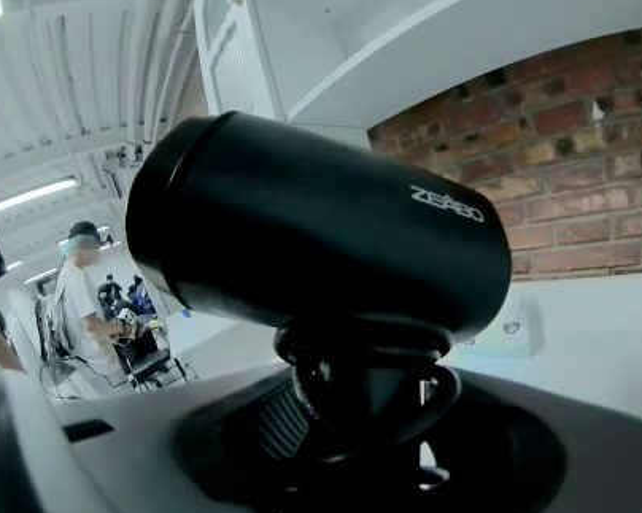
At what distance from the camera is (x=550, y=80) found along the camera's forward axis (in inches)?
10.17

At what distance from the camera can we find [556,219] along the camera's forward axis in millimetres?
344

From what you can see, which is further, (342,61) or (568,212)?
(342,61)

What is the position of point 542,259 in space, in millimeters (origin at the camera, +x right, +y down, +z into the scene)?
(484, 12, 390)

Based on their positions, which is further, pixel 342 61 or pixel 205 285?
pixel 342 61

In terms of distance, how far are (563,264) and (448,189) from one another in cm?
55.0

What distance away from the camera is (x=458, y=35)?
20.5cm

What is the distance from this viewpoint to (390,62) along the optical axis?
0.264 m

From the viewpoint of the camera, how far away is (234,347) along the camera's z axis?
1.158 meters

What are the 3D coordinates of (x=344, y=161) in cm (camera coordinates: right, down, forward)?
(0.6, -2.9, 7.0)

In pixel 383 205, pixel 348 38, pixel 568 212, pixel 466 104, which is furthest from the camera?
pixel 348 38

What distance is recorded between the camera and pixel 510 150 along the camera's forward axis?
1.223 feet

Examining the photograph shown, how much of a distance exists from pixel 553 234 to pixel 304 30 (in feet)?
2.385

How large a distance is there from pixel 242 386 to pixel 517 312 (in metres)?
0.454

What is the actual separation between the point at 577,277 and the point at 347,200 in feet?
1.973

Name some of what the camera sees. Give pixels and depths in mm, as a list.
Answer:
- hair dryer (318, 239): 65 mm

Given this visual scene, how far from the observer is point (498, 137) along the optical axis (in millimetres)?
383

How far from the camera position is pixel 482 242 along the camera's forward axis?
7.0cm
